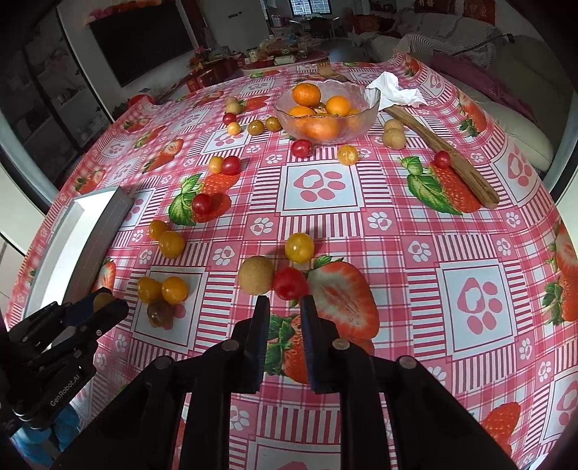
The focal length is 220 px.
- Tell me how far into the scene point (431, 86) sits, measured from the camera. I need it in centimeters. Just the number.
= 25.6
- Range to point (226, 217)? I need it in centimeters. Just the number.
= 20.2
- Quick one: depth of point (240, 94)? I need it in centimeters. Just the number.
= 40.6
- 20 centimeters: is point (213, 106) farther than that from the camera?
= Yes
